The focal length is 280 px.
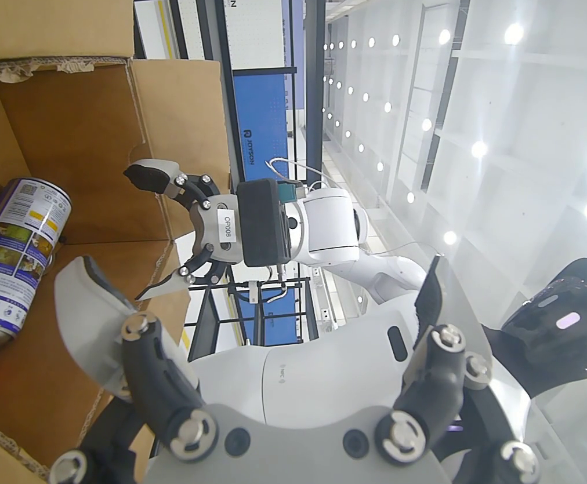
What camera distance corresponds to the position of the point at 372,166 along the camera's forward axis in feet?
21.27

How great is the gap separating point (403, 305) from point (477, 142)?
467.7cm

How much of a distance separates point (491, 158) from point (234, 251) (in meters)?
4.80

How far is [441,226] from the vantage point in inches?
195.22

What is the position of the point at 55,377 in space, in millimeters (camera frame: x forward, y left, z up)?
(220, 199, -112)

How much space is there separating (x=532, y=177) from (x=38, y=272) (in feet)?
15.41

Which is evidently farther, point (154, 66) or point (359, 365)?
point (359, 365)

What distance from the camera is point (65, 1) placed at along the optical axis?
16.7cm

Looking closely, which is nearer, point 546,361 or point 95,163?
point 95,163

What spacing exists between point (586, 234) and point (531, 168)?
1.04 metres

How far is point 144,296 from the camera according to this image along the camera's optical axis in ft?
0.83

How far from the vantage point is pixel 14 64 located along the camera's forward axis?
0.15 m

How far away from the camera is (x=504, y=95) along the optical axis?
362.2 centimetres

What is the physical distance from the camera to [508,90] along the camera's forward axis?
3.56 meters

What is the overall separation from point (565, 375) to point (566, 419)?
4662mm

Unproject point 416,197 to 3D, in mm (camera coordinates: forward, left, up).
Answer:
(5338, -2394, 857)

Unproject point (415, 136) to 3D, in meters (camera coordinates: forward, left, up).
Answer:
(5.161, -2.298, 1.988)

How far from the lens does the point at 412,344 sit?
45.8 centimetres

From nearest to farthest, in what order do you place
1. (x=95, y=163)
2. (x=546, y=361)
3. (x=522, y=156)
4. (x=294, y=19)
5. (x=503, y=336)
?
(x=95, y=163) < (x=546, y=361) < (x=503, y=336) < (x=294, y=19) < (x=522, y=156)

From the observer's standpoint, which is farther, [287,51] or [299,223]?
[287,51]

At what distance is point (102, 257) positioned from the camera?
0.36 meters

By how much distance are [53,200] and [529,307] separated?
75.5 cm

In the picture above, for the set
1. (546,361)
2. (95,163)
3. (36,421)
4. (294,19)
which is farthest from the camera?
(294,19)
